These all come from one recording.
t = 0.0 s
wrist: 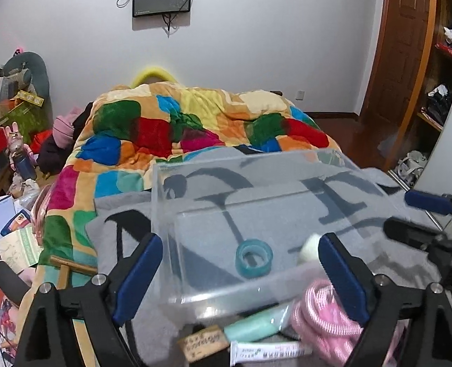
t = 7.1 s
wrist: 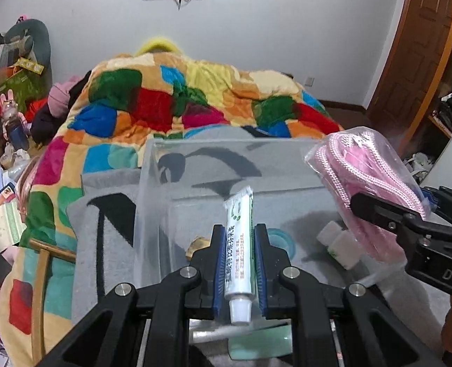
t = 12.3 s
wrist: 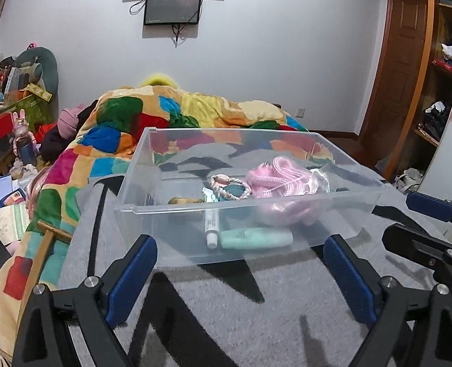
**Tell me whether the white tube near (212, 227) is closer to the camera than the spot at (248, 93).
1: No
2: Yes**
2

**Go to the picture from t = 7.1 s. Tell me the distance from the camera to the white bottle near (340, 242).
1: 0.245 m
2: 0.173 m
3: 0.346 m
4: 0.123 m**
2

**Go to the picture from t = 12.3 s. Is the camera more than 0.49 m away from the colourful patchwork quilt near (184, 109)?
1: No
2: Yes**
2

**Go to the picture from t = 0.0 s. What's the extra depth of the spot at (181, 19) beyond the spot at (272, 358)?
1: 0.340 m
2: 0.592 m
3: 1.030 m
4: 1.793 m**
3

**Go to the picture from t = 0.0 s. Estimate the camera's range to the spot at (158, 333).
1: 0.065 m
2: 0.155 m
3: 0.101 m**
2

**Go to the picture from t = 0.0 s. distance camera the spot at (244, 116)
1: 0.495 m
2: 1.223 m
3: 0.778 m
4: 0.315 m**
3

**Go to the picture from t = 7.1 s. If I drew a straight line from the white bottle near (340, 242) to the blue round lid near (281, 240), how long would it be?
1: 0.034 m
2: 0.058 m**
2

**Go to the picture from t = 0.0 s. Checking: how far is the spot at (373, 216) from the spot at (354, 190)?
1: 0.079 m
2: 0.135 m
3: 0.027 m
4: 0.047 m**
4

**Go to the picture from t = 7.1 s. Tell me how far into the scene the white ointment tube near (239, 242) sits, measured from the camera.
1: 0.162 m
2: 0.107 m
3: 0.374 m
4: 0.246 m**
2

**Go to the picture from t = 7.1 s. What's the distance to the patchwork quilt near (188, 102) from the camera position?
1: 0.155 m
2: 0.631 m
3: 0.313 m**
2

